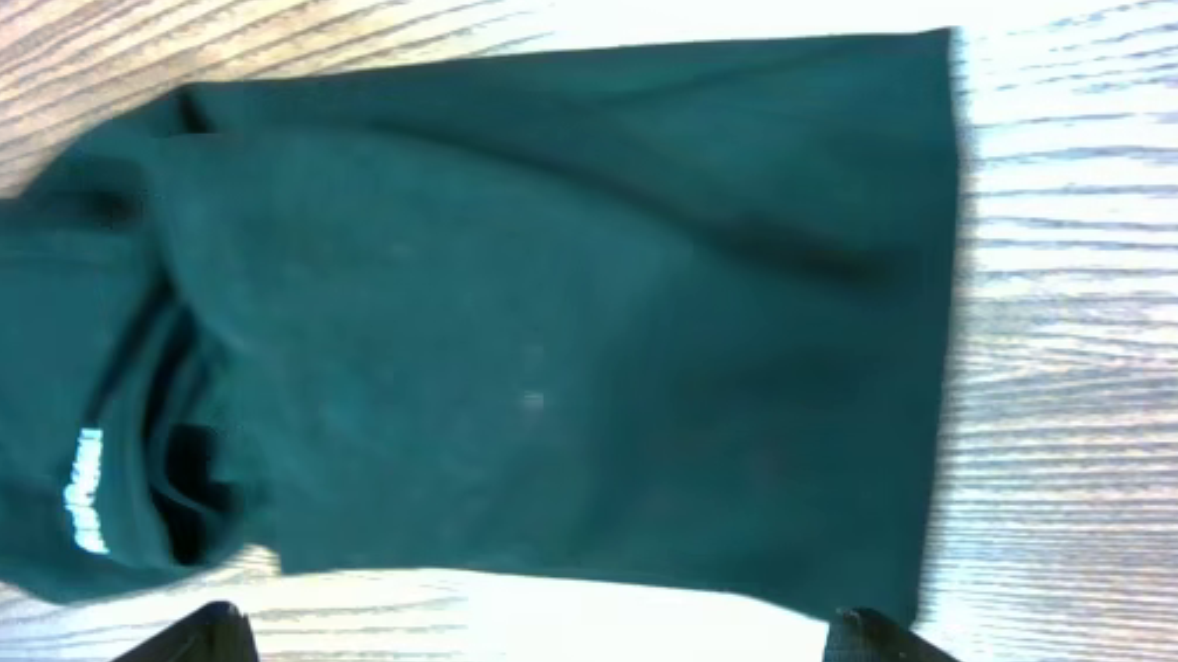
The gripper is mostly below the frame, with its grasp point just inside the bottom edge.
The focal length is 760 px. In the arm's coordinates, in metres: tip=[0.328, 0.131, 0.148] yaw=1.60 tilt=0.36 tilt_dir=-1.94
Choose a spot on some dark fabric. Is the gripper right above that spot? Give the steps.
Dark fabric: at (492, 314)
Where the gripper would land: (702, 348)
Gap right in the picture ≈ -0.067 m
Gap up in the picture ≈ 0.006 m
Picture right, in the arm's axes = (cos(yaw), sin(yaw)) = (cos(1.60), sin(1.60)) = (-0.029, 1.000)
Picture up, in the arm's axes = (-sin(yaw), cos(yaw)) = (-1.000, -0.029)
Move = gap right * picture right + gap up * picture up = -0.067 * (-0.029, 1.000) + 0.006 * (-1.000, -0.029) = (-0.004, -0.067) m
Target = tip + move = (0.328, 0.131) + (-0.004, -0.067) = (0.324, 0.064) m
Distance to move = sqrt((-0.004)^2 + (-0.067)^2) = 0.067 m
Lined up (within 0.02 m)? 0.067 >= 0.02, so no
